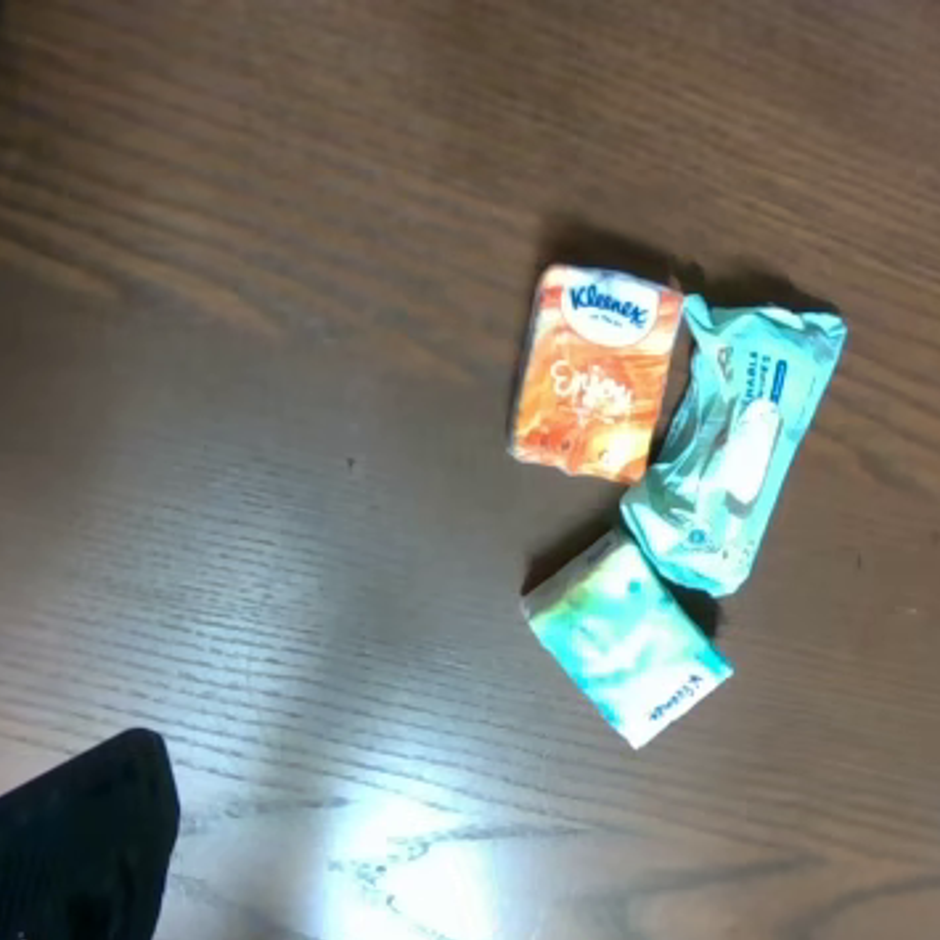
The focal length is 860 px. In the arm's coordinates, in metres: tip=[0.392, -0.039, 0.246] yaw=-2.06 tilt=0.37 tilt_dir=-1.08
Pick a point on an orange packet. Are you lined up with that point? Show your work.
Orange packet: pixel (610, 316)
Where the gripper would land: (447, 466)
Gap right in the picture ≈ 0.056 m
Gap up in the picture ≈ 0.058 m
Picture right, in the arm's axes = (cos(yaw), sin(yaw)) = (cos(-2.06), sin(-2.06)) = (-0.470, -0.883)
Picture up, in the arm's axes = (-sin(yaw), cos(yaw)) = (0.883, -0.470)
Move = gap right × picture right + gap up × picture up = 0.056 × (-0.470, -0.883) + 0.058 × (0.883, -0.470) = (0.025, -0.077) m
Target = tip + move = (0.392, -0.039) + (0.025, -0.077) = (0.417, -0.116) m
Length of the move = √(0.025² + (-0.077)²) = 0.081 m
Lined up (within 0.02 m)? 0.081 ≥ 0.02, so no
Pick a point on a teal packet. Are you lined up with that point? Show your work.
Teal packet: pixel (769, 348)
Where the gripper would land: (447, 466)
Gap right in the picture ≈ 0.117 m
Gap up in the picture ≈ 0.048 m
Picture right, in the arm's axes = (cos(yaw), sin(yaw)) = (cos(-2.06), sin(-2.06)) = (-0.470, -0.883)
Picture up, in the arm's axes = (-sin(yaw), cos(yaw)) = (0.883, -0.470)
Move = gap right × picture right + gap up × picture up = 0.117 × (-0.470, -0.883) + 0.048 × (0.883, -0.470) = (-0.013, -0.126) m
Target = tip + move = (0.392, -0.039) + (-0.013, -0.126) = (0.379, -0.165) m
Length of the move = √((-0.013)² + (-0.126)²) = 0.127 m
Lined up (within 0.02 m)? 0.127 ≥ 0.02, so no
